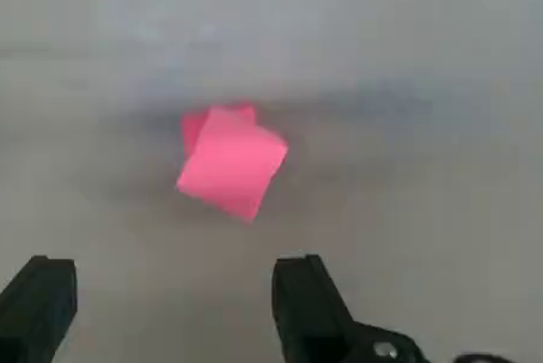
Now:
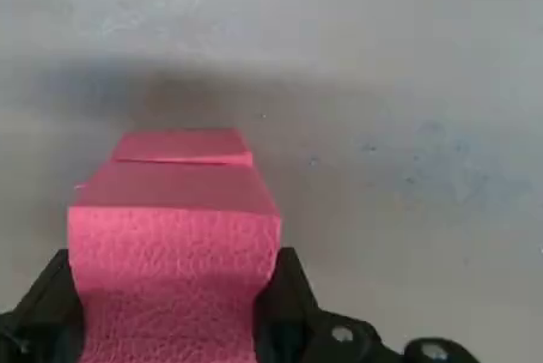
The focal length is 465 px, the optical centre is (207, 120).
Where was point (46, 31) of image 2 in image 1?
[136, 61]
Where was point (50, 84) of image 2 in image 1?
[143, 89]
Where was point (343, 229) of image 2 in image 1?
[325, 144]
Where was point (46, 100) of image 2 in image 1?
[142, 98]
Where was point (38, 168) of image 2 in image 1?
[143, 137]
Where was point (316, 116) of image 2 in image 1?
[294, 81]
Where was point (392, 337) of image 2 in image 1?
[370, 208]
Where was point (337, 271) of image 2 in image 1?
[327, 171]
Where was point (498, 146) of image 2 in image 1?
[409, 79]
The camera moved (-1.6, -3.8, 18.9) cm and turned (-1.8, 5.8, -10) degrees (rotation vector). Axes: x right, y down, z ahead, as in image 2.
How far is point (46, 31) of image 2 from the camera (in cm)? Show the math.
Same point in image 1: (136, 61)
Lens distortion: small
With the camera's turn undone = (136, 61) rotated by (1.8, -5.8, 10) degrees = (100, 29)
Disparity in x = 100 - 46 = 54 px
Pixels from centre = 100 - 207 = -107 px
Depth = (focal length · move right - pixels from centre · move ahead) / disparity = (465 · (-1.6) - (-107) · 18.9) / 54 = (-744 - (-2022.3)) / 54 = 1278.3 / 54 = 23.7 cm
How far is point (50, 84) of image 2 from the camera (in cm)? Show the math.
Same point in image 1: (143, 89)
Lens distortion: small
With the camera's turn undone = (143, 89) rotated by (1.8, -5.8, 10) degrees = (102, 59)
Disparity in x = 102 - 50 = 52 px
Pixels from centre = 102 - 207 = -105 px
Depth = (focal length · move right - pixels from centre · move ahead) / disparity = (465 · (-1.6) - (-105) · 18.9) / 52 = (-744 - (-1984.5)) / 52 = 1240.5 / 52 = 23.9 cm
